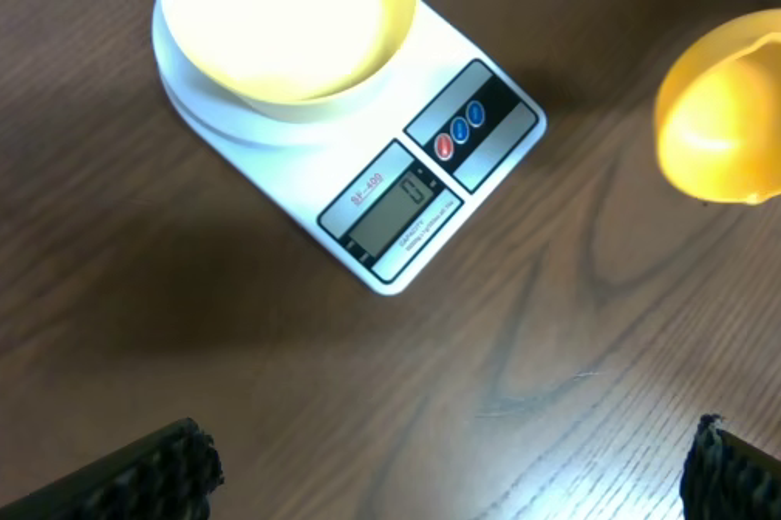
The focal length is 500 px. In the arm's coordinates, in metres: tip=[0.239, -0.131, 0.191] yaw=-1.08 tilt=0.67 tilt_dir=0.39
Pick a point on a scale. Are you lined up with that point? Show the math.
Scale: pixel (379, 175)
Where the gripper would land if lowered straight down: (422, 408)
Error right in the picture ~ -0.028 m
Error up in the picture ~ 0.130 m
Picture right, in the arm's axes = (cos(yaw), sin(yaw)) = (cos(-1.08), sin(-1.08)) = (0.471, -0.882)
Picture up, in the arm's axes = (-sin(yaw), cos(yaw)) = (0.882, 0.471)
Move = error right * picture right + error up * picture up = -0.028 * (0.471, -0.882) + 0.130 * (0.882, 0.471) = (0.101, 0.086) m
New position = tip + move = (0.239, -0.131) + (0.101, 0.086) = (0.340, -0.045) m
Length of the move = sqrt(0.101**2 + 0.086**2) = 0.133 m
Lined up (within 0.02 m)? 0.133 >= 0.02, so no
